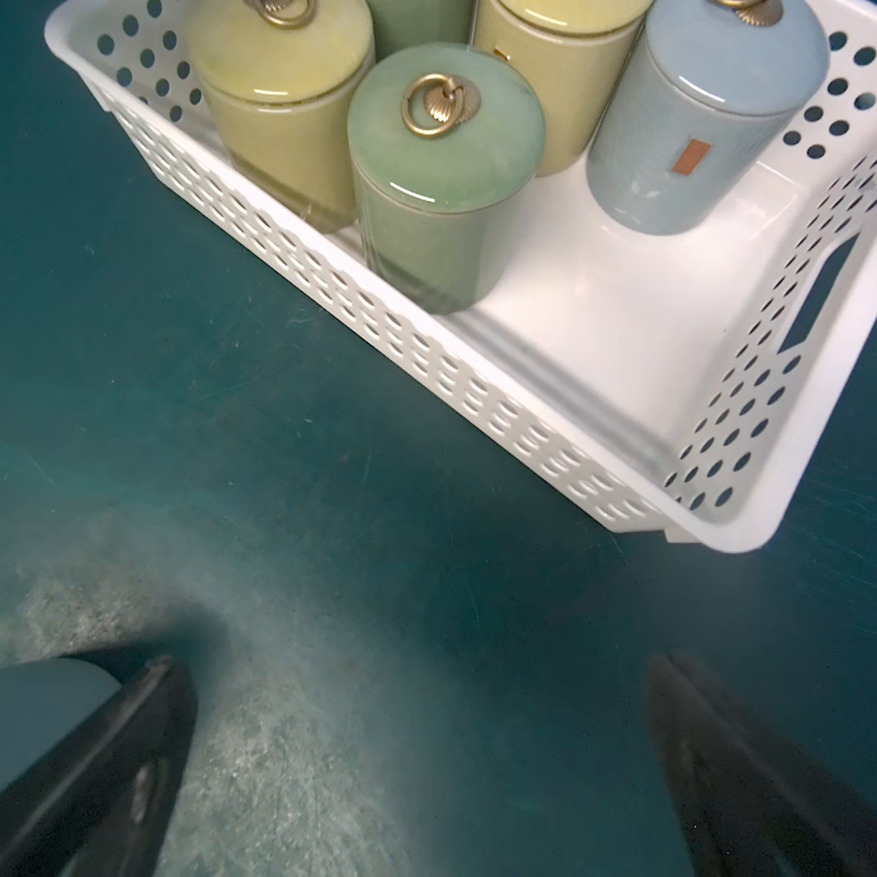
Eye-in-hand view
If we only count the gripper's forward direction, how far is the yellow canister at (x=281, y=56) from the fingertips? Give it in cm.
~18.1 cm
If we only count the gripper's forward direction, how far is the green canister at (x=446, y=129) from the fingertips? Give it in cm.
~15.3 cm
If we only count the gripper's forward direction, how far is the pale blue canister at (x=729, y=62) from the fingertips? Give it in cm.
~19.0 cm
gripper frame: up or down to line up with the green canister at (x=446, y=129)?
up
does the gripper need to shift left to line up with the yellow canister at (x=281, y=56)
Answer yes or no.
yes
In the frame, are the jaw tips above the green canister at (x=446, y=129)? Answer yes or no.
no
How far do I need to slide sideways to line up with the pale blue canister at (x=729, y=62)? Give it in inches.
right: 5.3 in
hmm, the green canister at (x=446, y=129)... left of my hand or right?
right
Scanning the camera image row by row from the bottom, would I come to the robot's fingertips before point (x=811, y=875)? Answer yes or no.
no
